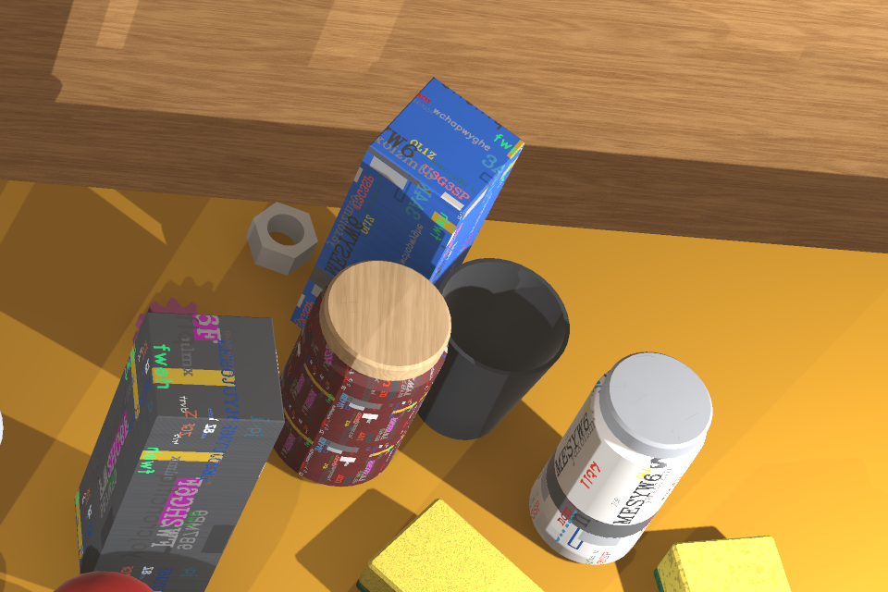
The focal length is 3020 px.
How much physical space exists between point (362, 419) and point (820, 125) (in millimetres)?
602

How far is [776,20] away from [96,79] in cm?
48.4

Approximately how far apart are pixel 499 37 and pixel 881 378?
36.1 centimetres

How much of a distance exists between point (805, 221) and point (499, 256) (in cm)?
43.7

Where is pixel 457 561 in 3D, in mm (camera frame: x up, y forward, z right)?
(-162, 1837, 8)

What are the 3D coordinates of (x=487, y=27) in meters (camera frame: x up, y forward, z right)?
(0.189, 2.126, 0.031)

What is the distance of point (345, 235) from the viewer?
6.077ft

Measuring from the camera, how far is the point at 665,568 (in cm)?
189.3

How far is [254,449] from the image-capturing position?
1.661 metres

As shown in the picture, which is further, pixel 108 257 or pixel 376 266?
pixel 108 257

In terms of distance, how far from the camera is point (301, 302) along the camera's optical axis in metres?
1.919

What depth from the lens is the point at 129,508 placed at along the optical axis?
1.698 meters

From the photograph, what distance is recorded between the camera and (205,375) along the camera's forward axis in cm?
164.3

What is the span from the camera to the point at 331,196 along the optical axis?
2278 mm

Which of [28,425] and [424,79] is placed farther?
[424,79]

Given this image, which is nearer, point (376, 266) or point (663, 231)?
point (376, 266)

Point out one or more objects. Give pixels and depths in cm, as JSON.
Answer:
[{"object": "box", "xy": [180, 449], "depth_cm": 165.0}, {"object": "cup", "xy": [498, 336], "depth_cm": 193.1}]

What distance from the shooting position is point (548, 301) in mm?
1890
